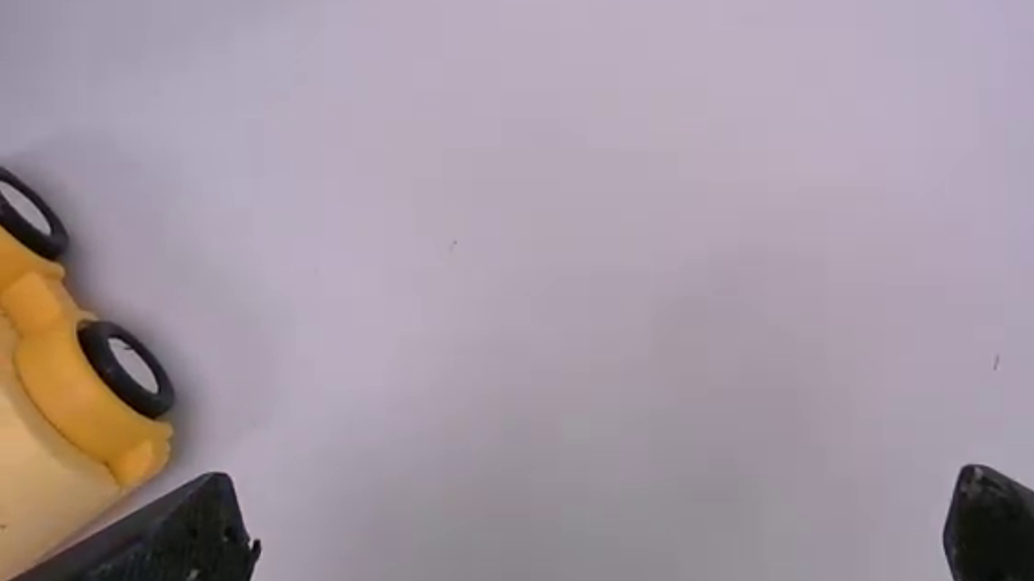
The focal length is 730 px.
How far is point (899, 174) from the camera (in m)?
0.223
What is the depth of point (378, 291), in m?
0.193
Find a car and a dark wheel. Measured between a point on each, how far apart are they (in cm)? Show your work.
Car: at (86, 395), depth ≈ 15.2 cm
Dark wheel: at (123, 361), depth ≈ 16.6 cm
Gap across the image ≈ 0.5 cm
Depth gap = 16.6 - 15.2 = 1.4 cm
Straight-line distance = √(gap across the image² + depth gap²) = √(0.5² + 1.4²) = 1.5 cm
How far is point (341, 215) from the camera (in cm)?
19.7
